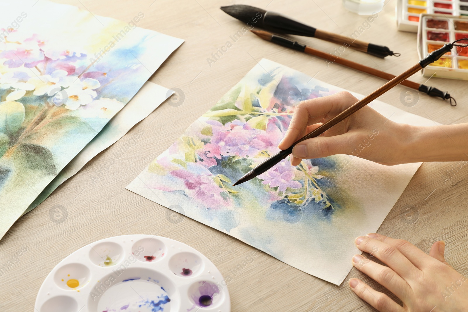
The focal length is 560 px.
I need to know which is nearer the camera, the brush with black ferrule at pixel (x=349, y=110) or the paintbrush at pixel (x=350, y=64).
The brush with black ferrule.
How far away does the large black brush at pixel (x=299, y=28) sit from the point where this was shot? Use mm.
About 676 mm.
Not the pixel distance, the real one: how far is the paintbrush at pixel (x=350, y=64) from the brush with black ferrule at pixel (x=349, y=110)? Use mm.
About 163 mm.
